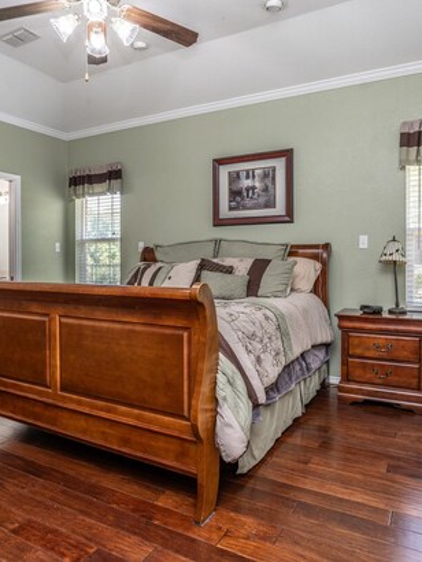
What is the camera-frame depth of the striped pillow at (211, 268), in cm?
372.1
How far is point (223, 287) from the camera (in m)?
3.463
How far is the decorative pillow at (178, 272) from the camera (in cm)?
374.8
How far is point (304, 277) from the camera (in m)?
3.727
